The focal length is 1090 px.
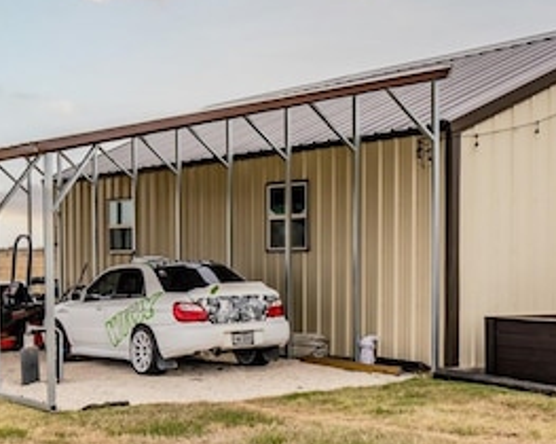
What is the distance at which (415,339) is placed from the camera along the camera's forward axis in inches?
551

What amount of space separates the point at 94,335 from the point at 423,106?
5586 mm

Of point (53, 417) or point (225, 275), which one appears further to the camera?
point (225, 275)

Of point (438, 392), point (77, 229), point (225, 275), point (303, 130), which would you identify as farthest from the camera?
point (77, 229)

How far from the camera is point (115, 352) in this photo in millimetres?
14355

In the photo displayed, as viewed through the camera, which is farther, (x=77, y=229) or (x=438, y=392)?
(x=77, y=229)

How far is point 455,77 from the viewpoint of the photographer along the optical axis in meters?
17.7

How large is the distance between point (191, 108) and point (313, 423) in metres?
17.2

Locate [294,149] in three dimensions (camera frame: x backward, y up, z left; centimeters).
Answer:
(-1640, 107, -24)

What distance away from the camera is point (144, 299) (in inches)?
542

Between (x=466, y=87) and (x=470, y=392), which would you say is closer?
(x=470, y=392)

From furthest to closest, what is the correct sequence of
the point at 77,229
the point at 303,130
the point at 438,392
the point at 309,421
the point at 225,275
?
1. the point at 77,229
2. the point at 303,130
3. the point at 225,275
4. the point at 438,392
5. the point at 309,421

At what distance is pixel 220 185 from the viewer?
18.5 meters

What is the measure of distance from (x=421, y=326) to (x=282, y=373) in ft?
6.12

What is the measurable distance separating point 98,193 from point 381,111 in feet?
27.1

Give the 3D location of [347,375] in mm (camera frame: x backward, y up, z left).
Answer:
(-13630, -1924, -873)

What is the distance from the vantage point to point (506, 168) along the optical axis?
14.2 meters

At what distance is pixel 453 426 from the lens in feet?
32.3

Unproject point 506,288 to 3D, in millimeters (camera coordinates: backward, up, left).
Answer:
(-14124, -864, -2921)

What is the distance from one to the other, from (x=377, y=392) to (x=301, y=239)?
15.3 feet

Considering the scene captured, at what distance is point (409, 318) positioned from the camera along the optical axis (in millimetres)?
14123

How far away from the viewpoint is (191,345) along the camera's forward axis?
43.7ft

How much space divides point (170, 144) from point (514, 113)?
9.10 meters
